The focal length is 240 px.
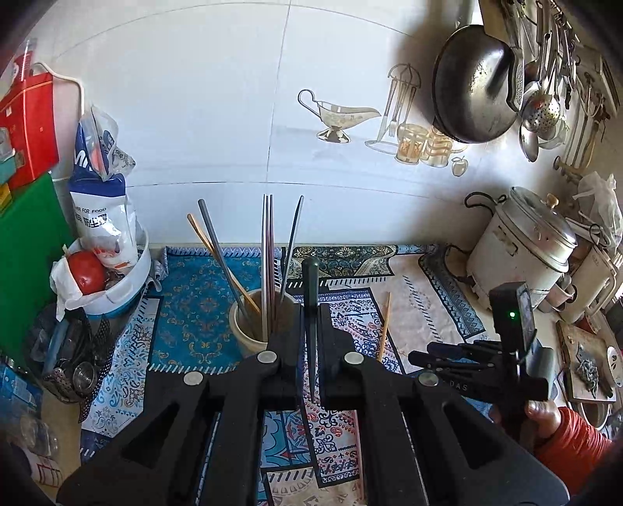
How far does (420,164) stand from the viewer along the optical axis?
405mm

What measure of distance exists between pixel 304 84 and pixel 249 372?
356 mm

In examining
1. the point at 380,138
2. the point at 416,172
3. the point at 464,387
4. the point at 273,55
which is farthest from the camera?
the point at 416,172

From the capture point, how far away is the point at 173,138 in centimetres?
29.8

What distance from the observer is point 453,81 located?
24.6 centimetres

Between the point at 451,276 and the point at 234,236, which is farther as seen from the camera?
the point at 451,276

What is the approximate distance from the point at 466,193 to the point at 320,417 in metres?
0.542

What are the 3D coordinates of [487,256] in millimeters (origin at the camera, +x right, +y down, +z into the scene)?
(417, 13, 459)

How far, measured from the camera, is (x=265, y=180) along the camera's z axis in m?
0.382

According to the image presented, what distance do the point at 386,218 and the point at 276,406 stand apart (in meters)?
0.457

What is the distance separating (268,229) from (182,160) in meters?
0.194

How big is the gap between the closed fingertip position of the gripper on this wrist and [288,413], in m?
0.237

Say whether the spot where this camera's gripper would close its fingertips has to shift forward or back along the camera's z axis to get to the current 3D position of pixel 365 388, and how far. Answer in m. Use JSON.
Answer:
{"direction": "back", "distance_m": 0.067}

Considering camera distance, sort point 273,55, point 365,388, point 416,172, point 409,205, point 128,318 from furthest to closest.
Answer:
1. point 409,205
2. point 416,172
3. point 128,318
4. point 273,55
5. point 365,388

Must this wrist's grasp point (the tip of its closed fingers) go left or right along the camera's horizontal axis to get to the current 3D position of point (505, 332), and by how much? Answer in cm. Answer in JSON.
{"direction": "right", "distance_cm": 17.2}

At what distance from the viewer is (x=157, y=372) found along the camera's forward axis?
26.9 cm

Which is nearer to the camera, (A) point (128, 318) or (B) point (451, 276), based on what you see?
(A) point (128, 318)

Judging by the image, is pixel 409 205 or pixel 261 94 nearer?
pixel 261 94

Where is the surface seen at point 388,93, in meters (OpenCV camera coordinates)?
(0.123, -0.252, 0.309)

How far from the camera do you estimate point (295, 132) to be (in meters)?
0.337

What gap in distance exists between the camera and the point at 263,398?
2.60 inches

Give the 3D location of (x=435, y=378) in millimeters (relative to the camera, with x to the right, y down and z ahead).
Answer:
(41, 43, 64)

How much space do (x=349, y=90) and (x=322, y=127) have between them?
75mm

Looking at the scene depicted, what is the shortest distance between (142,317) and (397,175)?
53.2 cm

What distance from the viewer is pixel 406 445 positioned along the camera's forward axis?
0.041 m

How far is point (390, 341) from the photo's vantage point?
38.5 cm

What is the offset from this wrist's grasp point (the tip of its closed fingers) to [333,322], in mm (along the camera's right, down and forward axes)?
(39, 91, 274)
